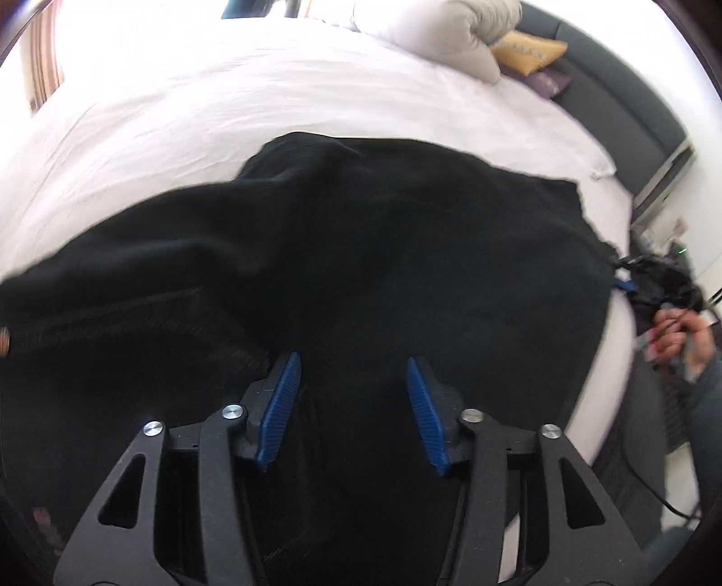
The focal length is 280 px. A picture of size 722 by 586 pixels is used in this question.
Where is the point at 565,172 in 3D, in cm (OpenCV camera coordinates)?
(50.9, -29.4, 49.1)

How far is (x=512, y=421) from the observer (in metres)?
0.134

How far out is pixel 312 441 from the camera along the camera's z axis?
107 millimetres

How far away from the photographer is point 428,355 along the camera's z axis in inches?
5.53

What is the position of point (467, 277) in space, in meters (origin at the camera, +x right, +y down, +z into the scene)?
(0.073, -0.010, 0.174)

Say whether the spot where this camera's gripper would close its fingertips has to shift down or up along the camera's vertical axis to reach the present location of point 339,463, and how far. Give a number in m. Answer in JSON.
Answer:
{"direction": "down", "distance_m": 0.041}

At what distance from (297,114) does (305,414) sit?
27.6 centimetres

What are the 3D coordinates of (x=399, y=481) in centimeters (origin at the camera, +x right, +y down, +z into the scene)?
(2.0, 8.9, 10.8)

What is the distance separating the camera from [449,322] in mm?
154

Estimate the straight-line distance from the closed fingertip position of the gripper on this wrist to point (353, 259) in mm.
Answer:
56

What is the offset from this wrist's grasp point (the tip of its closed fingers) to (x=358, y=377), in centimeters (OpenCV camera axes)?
(0.1, 0.5, -0.5)

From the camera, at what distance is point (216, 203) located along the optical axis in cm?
12.3

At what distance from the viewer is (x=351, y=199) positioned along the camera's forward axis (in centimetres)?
16.5

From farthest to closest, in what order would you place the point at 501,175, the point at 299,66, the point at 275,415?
the point at 299,66 → the point at 501,175 → the point at 275,415

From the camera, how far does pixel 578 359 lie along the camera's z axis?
16.6 cm

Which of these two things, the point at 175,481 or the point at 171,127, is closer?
the point at 175,481

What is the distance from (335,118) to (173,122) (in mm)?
172

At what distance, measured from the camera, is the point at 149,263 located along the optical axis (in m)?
0.092

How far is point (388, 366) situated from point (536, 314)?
0.128 metres

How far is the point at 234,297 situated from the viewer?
11.7 cm

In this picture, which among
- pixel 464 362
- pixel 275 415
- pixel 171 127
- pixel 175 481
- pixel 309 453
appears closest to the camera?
pixel 175 481

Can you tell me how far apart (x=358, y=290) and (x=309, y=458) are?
0.087 metres

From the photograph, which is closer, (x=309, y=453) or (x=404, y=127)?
(x=309, y=453)

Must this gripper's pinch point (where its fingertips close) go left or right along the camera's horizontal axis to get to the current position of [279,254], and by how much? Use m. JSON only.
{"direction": "left", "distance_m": 0.038}

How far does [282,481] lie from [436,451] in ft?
0.216

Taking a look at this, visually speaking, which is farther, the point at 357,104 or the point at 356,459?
the point at 357,104

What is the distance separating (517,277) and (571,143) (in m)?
1.109
